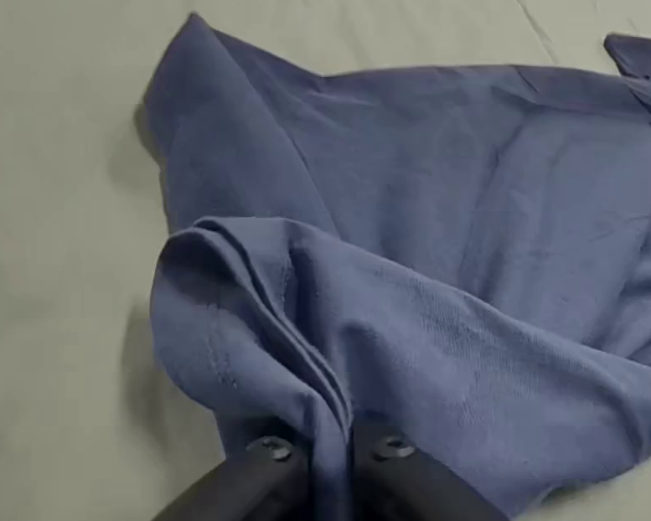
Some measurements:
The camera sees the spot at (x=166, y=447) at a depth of 13.5 centimeters.
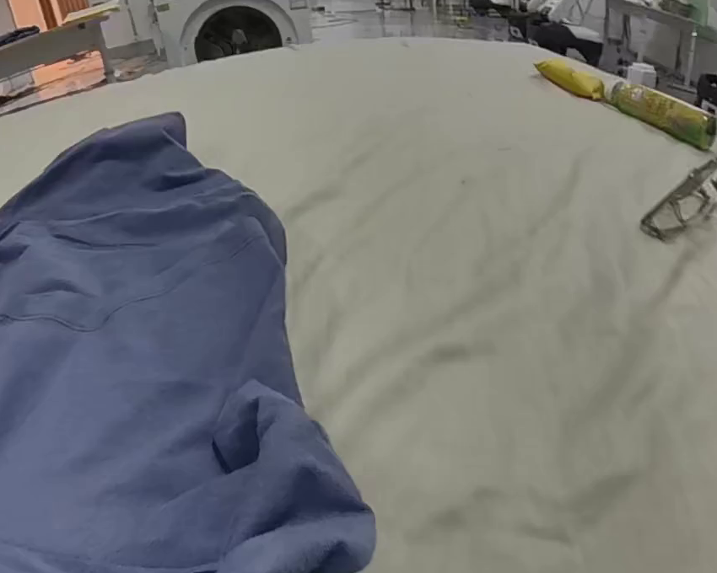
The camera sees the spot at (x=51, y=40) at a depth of 141.4 centimeters.
